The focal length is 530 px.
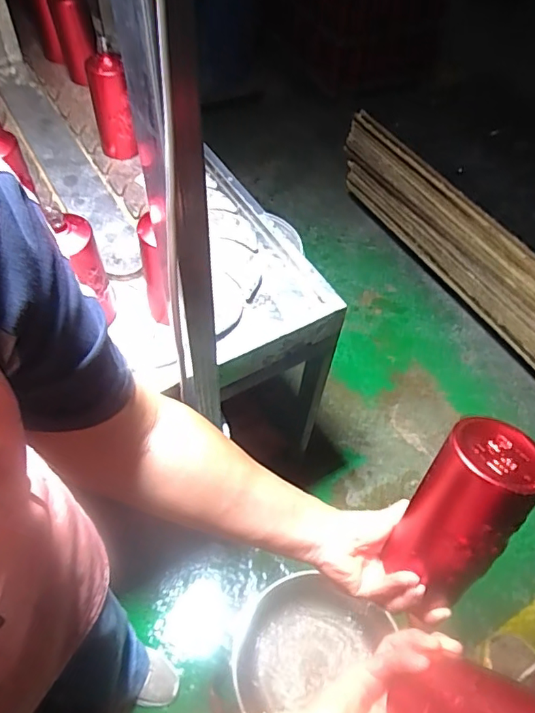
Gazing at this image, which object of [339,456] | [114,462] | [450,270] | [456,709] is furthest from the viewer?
[450,270]

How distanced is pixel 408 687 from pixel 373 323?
1.400 metres

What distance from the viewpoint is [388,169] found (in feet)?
5.555

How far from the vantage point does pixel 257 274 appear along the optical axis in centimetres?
93.7

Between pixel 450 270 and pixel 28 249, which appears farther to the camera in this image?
pixel 450 270

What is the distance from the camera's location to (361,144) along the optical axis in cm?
174.2

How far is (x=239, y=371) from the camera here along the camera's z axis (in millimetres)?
837

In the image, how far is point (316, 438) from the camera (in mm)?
1523

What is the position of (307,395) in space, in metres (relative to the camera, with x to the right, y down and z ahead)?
(0.117, 0.116, 1.569)

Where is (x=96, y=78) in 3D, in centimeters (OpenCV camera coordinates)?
(-30.4, -49.4, 94.7)

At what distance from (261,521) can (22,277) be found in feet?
1.024

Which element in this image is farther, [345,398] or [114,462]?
[345,398]

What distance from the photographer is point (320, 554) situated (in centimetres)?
50.5

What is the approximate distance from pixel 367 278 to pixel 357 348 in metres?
0.299

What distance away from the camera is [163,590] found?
4.044ft

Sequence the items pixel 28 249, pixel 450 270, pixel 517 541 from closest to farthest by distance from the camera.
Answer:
1. pixel 28 249
2. pixel 517 541
3. pixel 450 270

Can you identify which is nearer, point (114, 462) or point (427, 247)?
point (114, 462)

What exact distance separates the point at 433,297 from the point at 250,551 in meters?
0.999

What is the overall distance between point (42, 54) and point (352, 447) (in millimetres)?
1245

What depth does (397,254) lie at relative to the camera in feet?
6.209

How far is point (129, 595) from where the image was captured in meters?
1.206

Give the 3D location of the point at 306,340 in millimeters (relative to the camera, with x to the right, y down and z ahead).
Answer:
(65, -27, 884)

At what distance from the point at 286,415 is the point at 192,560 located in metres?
0.479
